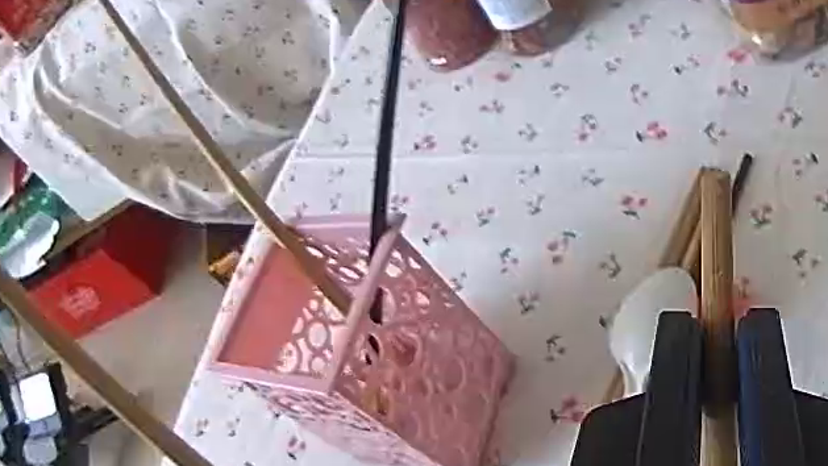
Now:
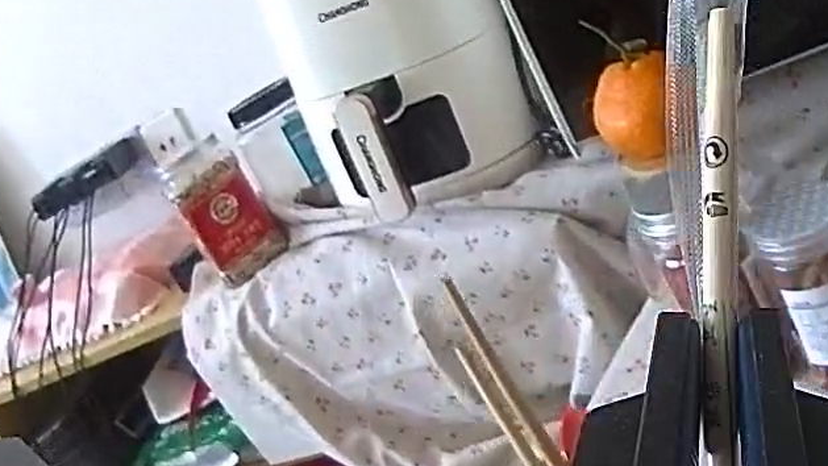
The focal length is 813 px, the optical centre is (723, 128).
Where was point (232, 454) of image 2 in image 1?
[54, 222]
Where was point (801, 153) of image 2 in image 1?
out of view
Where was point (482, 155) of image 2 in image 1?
out of view
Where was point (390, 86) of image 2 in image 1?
out of view
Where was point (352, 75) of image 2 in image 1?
out of view
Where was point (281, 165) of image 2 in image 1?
out of view
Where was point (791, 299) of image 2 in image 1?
out of view
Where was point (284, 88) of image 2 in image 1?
out of view
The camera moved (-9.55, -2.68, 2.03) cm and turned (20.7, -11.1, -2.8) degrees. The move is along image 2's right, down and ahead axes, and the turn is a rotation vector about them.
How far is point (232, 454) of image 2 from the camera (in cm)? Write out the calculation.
Match in image 1: (54, 222)
Lens distortion: too large to triangulate
Estimated depth ≈ 75.6 cm
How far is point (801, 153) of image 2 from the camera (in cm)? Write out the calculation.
Match in image 1: out of view, so can't triangulate
Estimated depth ≈ 70.5 cm
